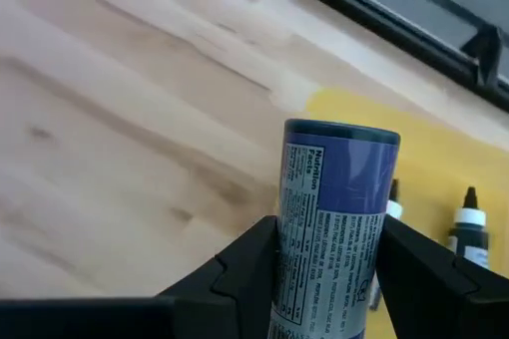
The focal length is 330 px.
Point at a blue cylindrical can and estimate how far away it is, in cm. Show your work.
Pixel: (331, 263)
Endpoints: (279, 238), (377, 247)
Size in the image = √((377 − 279)² + (247 − 238)²) = 98 px
Actual size ≈ 2.8 cm
Distance from the camera = focal length × actual size ÷ size in the image = 330 × 2.8 ÷ 98 = 9.4 cm
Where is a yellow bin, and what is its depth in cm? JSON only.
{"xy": [502, 200], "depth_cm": 33.5}
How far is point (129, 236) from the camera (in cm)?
28.1
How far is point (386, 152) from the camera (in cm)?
8.9
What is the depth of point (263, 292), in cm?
8.0
